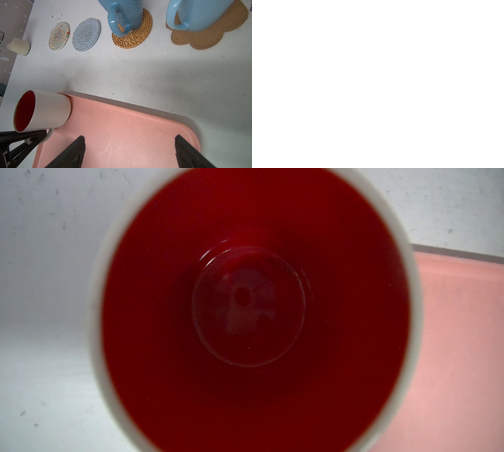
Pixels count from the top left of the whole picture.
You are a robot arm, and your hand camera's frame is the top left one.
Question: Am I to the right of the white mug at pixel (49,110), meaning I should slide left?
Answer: yes

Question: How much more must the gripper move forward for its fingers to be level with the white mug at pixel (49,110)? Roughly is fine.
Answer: Something like 11cm.

